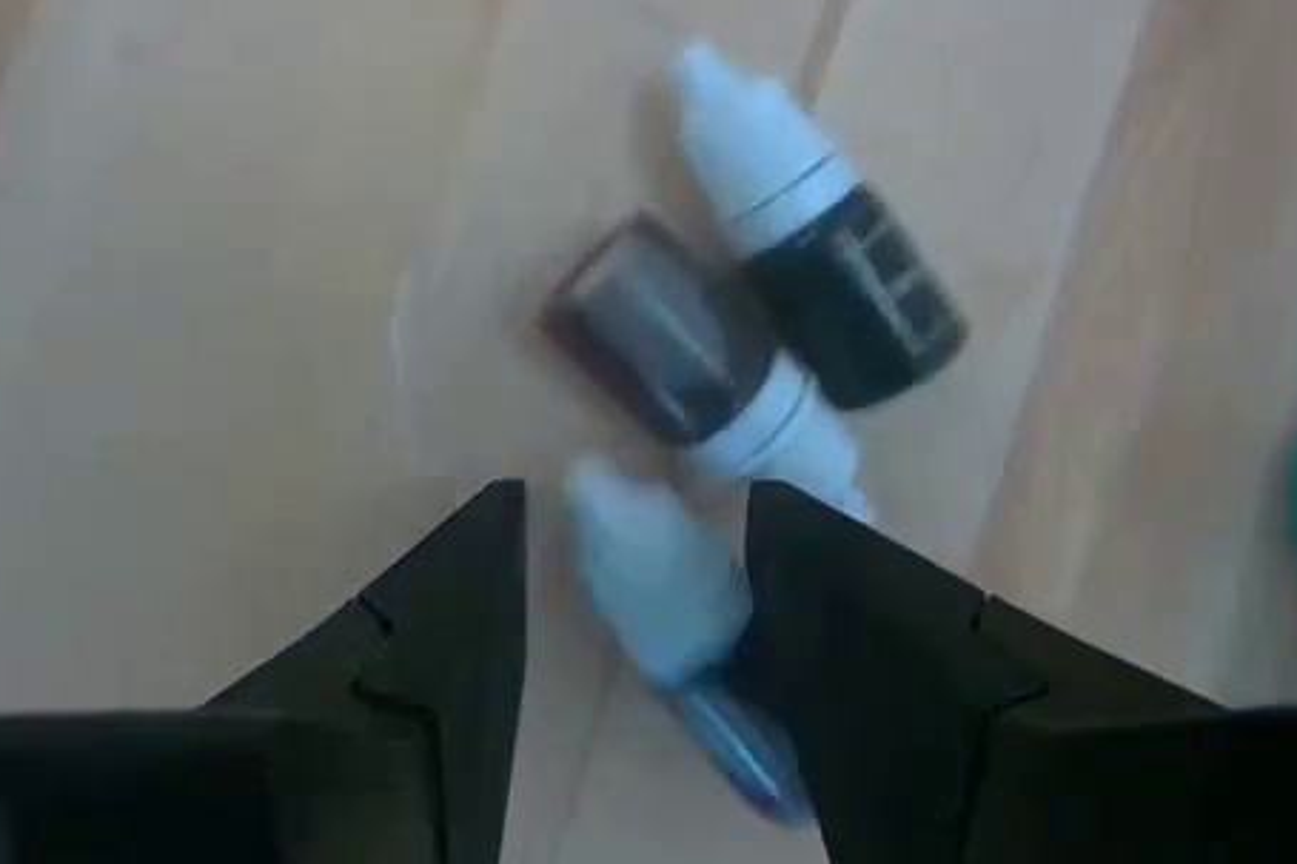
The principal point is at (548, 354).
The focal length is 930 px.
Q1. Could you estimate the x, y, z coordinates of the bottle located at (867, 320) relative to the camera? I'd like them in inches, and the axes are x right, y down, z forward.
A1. [1.5, -0.2, 4.4]

